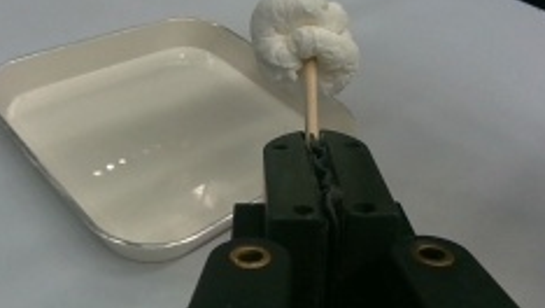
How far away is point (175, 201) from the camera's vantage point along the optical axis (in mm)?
230

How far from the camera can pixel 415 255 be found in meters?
0.073

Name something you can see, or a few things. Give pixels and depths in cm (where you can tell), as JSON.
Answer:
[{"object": "thin skewer", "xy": [308, 108]}, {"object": "white tray", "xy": [59, 73], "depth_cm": 27.9}]

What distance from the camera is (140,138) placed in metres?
0.258

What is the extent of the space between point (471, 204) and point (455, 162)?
0.033 m

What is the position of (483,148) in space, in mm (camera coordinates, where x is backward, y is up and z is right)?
(-303, 3, 126)

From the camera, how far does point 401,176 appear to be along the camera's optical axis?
0.891ft

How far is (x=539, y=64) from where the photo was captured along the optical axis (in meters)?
0.399

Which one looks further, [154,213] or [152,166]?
[152,166]

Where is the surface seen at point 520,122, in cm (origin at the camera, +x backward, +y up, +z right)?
(-33.1, 2.0, 16.1)

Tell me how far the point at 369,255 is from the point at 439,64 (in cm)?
32.5

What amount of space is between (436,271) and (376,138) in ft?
0.747

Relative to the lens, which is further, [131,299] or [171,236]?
[171,236]

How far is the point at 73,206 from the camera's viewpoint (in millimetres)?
200

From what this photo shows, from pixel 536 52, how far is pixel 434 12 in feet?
0.293

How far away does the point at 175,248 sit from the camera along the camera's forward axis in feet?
0.651

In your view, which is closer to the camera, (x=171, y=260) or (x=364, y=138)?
(x=171, y=260)

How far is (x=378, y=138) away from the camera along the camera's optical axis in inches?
11.54
